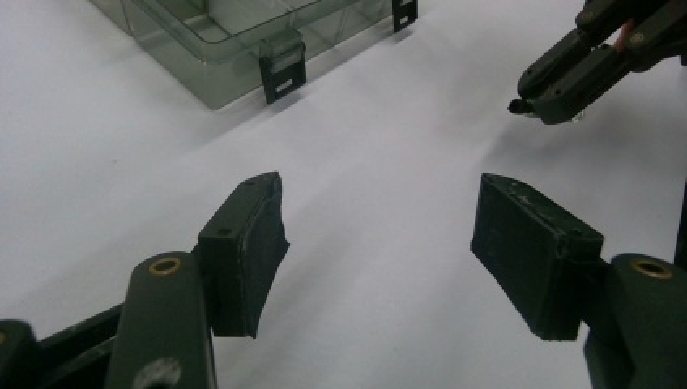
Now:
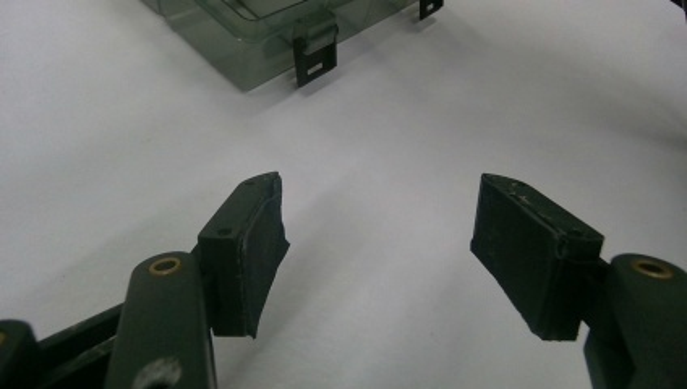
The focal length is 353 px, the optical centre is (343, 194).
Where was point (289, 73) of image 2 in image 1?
[258, 91]
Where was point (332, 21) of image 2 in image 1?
[299, 40]
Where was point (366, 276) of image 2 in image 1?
[332, 293]
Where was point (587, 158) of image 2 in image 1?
[561, 166]
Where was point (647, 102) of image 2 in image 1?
[624, 108]
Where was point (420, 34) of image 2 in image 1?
[396, 46]
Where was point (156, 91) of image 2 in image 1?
[124, 112]
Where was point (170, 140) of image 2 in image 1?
[137, 161]
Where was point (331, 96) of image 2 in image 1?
[302, 112]
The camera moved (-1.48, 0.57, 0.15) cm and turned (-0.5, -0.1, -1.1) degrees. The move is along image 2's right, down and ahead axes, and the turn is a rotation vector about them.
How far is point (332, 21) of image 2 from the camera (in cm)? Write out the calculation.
Match in image 1: (299, 40)
Lens distortion: small
Corrected for the turn = (299, 40) rotated by (0.5, 0.1, 1.1) degrees = (302, 36)
Parallax in x = 302 - 332 = -30 px
Pixels from centre = 302 - 343 = -41 px
Depth = (focal length × move right - pixels from centre × move ahead) / parallax = (353 × (-1.48) - (-41) × 0.15) / (-30) = (-522.44 - (-6.15)) / (-30) = -516.29 / (-30) = 17.2 cm
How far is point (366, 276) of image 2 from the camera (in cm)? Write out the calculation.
Match in image 1: (332, 293)
Lens distortion: small
Corrected for the turn = (332, 293) rotated by (0.5, 0.1, 1.1) degrees = (331, 289)
Parallax in x = 331 - 366 = -35 px
Pixels from centre = 331 - 343 = -12 px
Depth = (focal length × move right - pixels from centre × move ahead) / parallax = (353 × (-1.48) - (-12) × 0.15) / (-35) = (-522.44 - (-1.8)) / (-35) = -520.64 / (-35) = 14.9 cm
